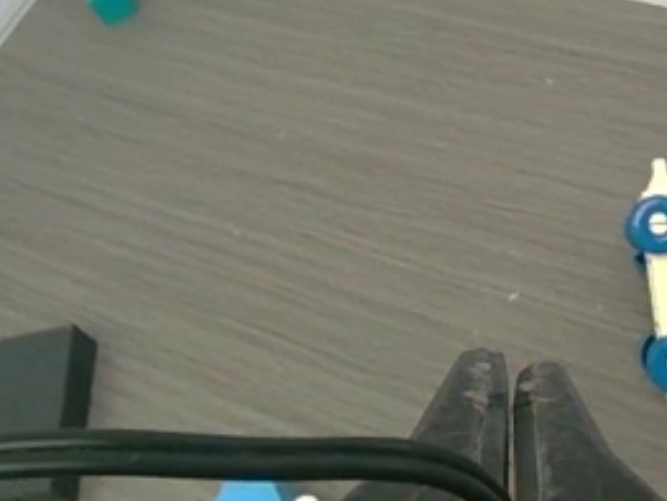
the surface at (323, 116) or the surface at (451, 474) in front ... surface at (451, 474)
viewer distance to the surface at (571, 285) (inches) ... 23
estimated depth of the surface at (578, 325) (inches) ... 22
distance from camera to the surface at (259, 430) (inches) ... 24
line length the surface at (571, 285) to the surface at (259, 430) (inches) ... 7
direct distance the surface at (376, 415)–the surface at (451, 474) (inches) ... 20
